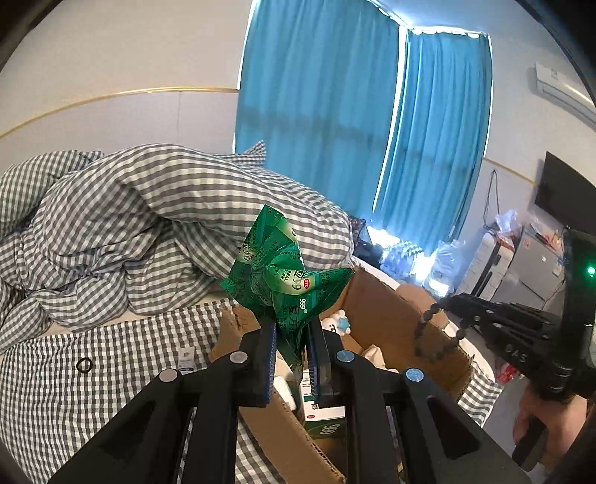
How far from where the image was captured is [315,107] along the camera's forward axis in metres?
1.416

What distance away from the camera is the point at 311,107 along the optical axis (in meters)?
1.402

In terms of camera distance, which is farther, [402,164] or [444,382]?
[402,164]

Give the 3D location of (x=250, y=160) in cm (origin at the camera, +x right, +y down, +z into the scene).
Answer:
(-15.9, -38.7, 87.3)

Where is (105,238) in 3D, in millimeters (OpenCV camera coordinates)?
(-352, -32, 335)

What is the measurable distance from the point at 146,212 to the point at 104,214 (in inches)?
3.44

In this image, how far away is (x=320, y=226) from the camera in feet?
1.320

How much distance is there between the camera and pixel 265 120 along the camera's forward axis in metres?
1.284

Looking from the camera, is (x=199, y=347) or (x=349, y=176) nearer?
(x=199, y=347)

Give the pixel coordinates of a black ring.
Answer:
(84,365)

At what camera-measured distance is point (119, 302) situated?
39.1 cm

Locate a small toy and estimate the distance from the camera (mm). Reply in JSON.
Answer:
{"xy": [341, 324], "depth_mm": 420}

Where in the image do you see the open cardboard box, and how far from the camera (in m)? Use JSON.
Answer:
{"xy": [376, 298], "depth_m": 0.381}

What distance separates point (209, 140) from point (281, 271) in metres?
1.285

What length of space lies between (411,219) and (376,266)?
0.741 m

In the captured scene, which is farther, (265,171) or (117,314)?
(265,171)

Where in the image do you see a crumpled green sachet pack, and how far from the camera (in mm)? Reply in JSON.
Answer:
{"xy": [287, 283], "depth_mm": 105}

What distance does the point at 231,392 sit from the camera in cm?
6.1

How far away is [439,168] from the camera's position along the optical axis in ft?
5.488

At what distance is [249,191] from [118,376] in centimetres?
41.5

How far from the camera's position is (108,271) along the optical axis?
0.361 meters
